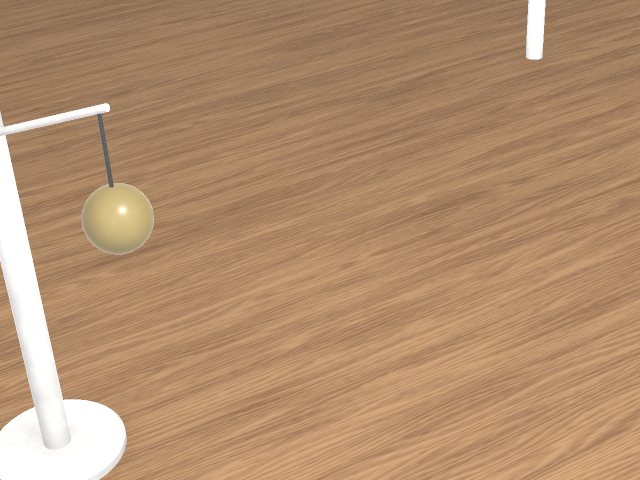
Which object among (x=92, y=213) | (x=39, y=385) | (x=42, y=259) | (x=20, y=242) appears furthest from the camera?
(x=42, y=259)

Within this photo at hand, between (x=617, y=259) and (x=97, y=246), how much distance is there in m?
0.692

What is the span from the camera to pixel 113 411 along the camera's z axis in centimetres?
109.2

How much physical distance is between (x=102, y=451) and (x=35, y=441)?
70 mm

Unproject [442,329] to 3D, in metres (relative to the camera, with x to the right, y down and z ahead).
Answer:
(0.134, 0.098, 1.204)

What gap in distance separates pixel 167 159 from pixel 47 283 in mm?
339

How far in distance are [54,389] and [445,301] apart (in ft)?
1.506

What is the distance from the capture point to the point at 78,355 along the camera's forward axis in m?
1.197

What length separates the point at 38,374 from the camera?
0.999 metres

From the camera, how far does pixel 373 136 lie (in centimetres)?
163.0

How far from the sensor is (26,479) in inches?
39.83

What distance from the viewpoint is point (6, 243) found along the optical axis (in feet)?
3.043

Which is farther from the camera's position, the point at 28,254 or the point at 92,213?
the point at 28,254

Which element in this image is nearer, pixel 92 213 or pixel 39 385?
pixel 92 213

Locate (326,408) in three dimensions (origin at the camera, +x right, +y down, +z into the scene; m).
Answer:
(0.007, 0.169, 1.099)

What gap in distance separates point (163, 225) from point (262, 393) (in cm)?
38.4

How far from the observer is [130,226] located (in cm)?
84.8

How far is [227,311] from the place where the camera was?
1.255 m

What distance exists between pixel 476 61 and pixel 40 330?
108.9 centimetres

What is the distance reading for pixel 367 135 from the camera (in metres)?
1.634

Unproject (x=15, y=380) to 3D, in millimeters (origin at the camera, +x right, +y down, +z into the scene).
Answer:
(-323, 149, 1164)

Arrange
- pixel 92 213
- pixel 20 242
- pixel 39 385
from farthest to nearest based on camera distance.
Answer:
1. pixel 39 385
2. pixel 20 242
3. pixel 92 213
